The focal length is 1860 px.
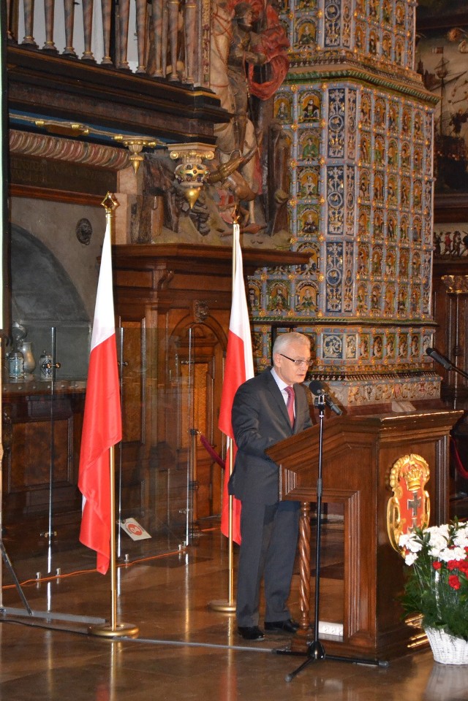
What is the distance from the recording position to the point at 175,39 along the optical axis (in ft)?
48.0

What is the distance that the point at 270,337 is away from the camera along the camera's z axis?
62.4ft

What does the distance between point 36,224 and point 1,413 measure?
3972 millimetres

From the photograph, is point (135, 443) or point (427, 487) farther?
point (135, 443)

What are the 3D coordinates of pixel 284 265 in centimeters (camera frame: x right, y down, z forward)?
(50, -86, 1869)

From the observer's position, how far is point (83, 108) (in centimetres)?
1345

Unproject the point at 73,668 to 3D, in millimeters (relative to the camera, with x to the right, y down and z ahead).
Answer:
(-857, 1701, 9928)

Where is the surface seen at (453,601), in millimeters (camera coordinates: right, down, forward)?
(1146, 1314, 9724)

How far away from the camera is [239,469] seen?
10905 mm

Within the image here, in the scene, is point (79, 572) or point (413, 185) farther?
point (413, 185)

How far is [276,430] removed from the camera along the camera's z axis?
10.8 metres

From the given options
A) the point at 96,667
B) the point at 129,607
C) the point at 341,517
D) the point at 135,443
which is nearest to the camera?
the point at 96,667

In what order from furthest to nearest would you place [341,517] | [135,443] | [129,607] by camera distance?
[341,517], [135,443], [129,607]

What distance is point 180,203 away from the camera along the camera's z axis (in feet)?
55.4

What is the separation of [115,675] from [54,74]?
196 inches

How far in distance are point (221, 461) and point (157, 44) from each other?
11.5 feet

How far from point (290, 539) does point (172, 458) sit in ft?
14.3

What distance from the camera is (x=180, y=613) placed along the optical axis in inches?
473

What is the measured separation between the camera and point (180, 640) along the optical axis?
35.7 ft

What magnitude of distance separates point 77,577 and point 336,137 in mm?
6294

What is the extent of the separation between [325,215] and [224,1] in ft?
8.62

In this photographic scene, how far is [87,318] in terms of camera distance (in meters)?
16.6
